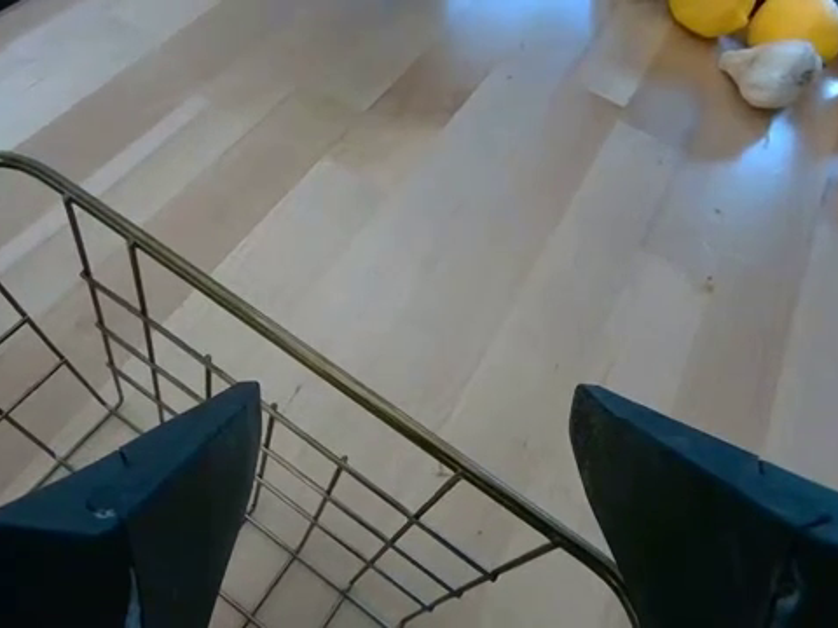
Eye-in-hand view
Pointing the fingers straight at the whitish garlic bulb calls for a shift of 0.276 metres right and 0.085 metres up.
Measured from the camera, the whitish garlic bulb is 0.385 metres away.
